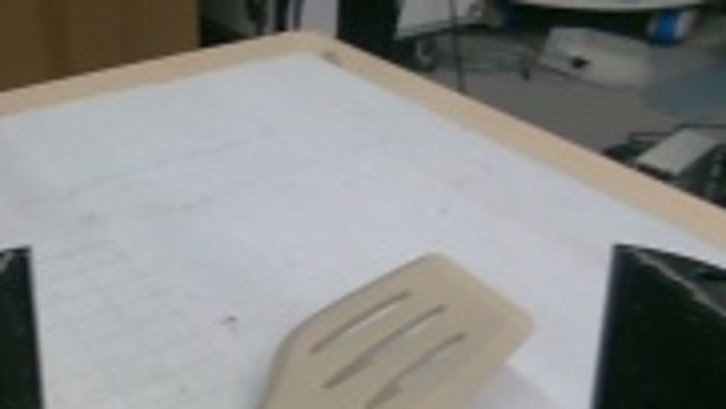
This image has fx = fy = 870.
What's the camera depth reading for pixel (443, 166)? Answer: 0.55 metres
Pixel (162, 162) and the spatula near (322, 382): which of them is farther from the lens? Answer: pixel (162, 162)
Work out how far pixel (579, 18) is from the camera's viewpoint. Answer: 2.92 metres
From pixel (511, 18), how far is the spatula near (322, 382)? Answer: 2.76 metres
What's the range from the camera to pixel (182, 110)? Answer: 0.62 metres
